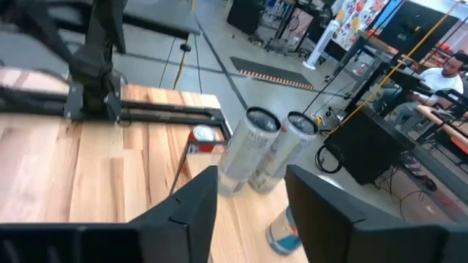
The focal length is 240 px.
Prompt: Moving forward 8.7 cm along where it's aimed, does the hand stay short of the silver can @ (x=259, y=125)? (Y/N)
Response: Y.

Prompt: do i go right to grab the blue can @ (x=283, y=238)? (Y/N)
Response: Y.

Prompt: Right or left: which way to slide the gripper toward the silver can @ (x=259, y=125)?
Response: Right.

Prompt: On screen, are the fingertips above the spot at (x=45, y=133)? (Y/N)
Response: N.

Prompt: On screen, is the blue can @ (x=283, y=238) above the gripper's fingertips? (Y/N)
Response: N.

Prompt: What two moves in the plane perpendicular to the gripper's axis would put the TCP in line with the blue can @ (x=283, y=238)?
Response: 6.3 cm to the right and 20.7 cm down.

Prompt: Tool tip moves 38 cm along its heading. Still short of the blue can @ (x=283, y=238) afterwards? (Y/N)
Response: N.

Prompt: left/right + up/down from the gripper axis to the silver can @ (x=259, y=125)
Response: 2.6 cm to the right and 4.7 cm down.

